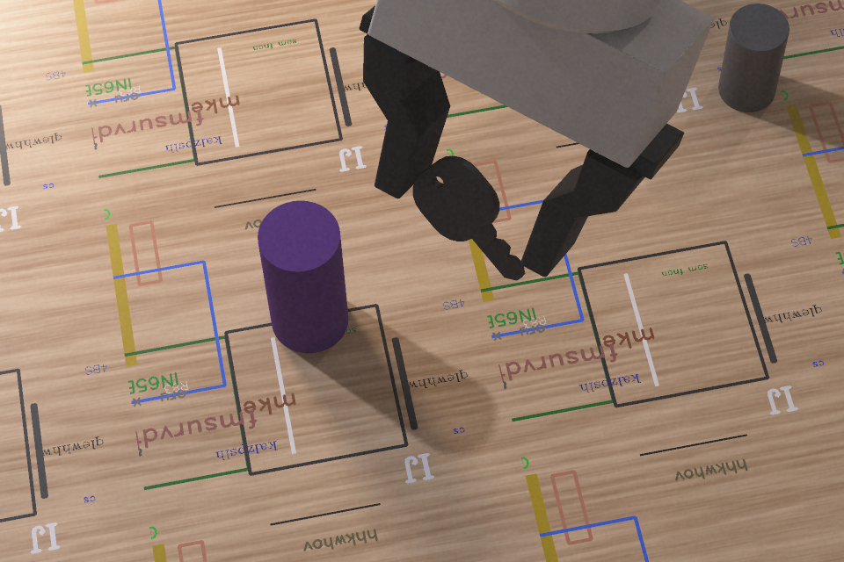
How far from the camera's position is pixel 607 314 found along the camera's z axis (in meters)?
1.028

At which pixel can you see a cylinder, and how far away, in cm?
[304, 276], 95.6 cm

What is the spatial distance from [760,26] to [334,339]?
25.7 centimetres

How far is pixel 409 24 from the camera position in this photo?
625 millimetres

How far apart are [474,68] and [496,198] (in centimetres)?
5.8

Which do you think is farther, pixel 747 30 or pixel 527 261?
pixel 747 30

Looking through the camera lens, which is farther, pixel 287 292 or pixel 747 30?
pixel 747 30

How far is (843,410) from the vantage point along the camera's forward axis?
3.284 ft

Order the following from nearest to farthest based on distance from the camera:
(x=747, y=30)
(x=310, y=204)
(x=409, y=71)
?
(x=409, y=71), (x=310, y=204), (x=747, y=30)

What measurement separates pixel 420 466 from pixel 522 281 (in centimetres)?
10.9

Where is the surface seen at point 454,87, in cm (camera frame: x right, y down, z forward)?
(1.6, -9.9, 109.5)

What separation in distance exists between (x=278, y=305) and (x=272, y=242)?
4.0 centimetres

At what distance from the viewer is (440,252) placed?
3.435ft

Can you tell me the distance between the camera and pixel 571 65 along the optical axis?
1.990 ft

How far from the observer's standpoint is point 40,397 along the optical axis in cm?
101.2

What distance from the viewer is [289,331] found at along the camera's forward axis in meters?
1.005

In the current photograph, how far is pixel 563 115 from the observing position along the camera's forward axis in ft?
2.022

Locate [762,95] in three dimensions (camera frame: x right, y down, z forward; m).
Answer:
(0.170, -0.093, 1.072)
